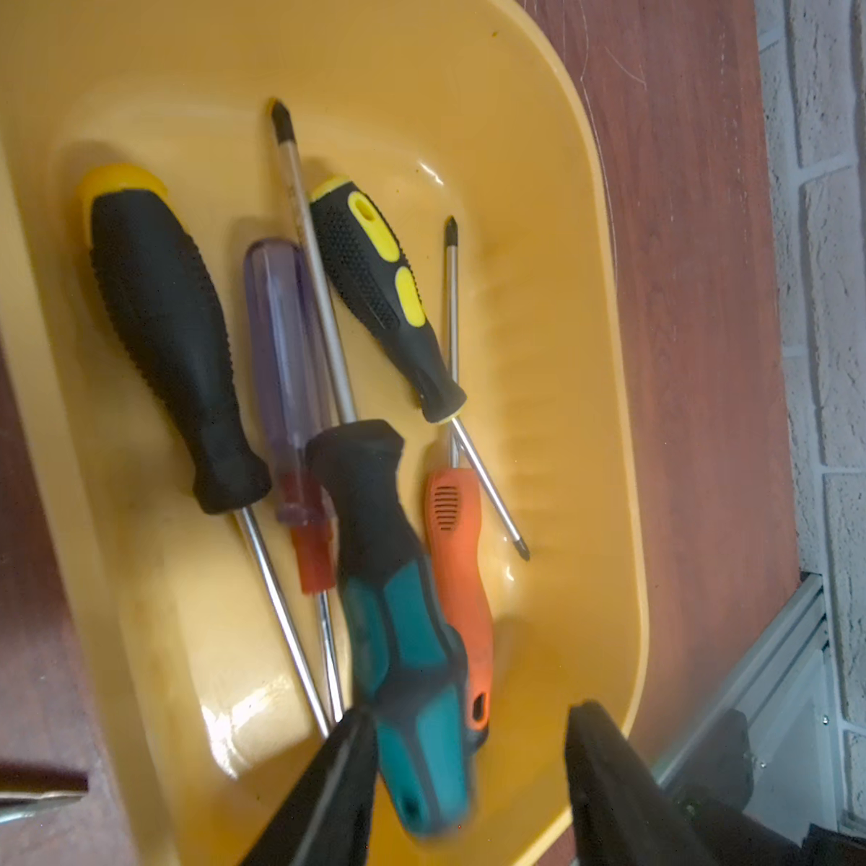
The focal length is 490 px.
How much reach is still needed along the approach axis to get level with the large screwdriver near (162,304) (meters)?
0.064 m

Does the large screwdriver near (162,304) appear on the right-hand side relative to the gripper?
nope

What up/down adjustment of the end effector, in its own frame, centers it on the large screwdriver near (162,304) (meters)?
up by 0.062 m

